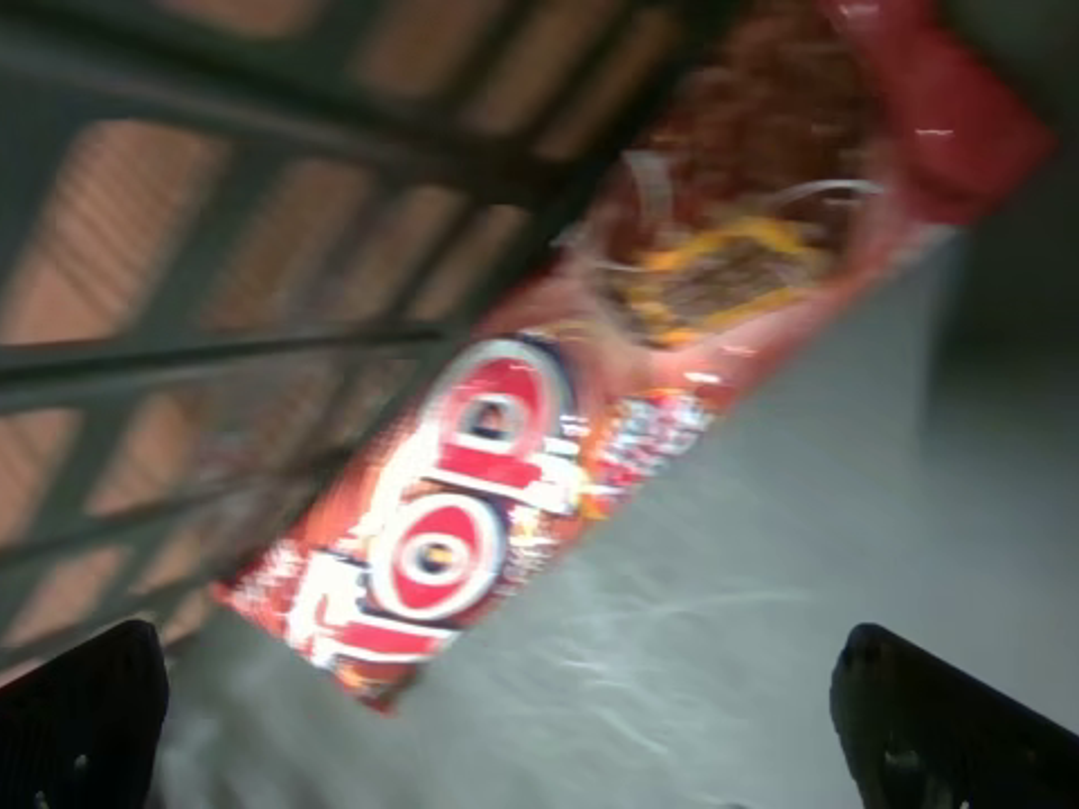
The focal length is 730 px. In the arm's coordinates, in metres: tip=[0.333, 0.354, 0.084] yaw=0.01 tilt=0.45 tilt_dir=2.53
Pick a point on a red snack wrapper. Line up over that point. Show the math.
Red snack wrapper: pixel (745, 228)
Where the gripper would land: (589, 528)
Gap right in the picture ≈ 0.026 m
Gap up in the picture ≈ 0.058 m
Picture right, in the arm's axes = (cos(yaw), sin(yaw)) = (cos(0.01), sin(0.01)) = (1.000, 0.010)
Picture up, in the arm's axes = (-sin(yaw), cos(yaw)) = (-0.010, 1.000)
Move = gap right · picture right + gap up · picture up = 0.026 · (1.000, 0.010) + 0.058 · (-0.010, 1.000) = (0.025, 0.058) m
Goal = tip + move = (0.333, 0.354) + (0.025, 0.058) = (0.358, 0.412) m
Length of the move = √(0.025² + 0.058²) = 0.063 m
Lined up to begin with (within 0.02 m)? 0.063 ≥ 0.02, so no
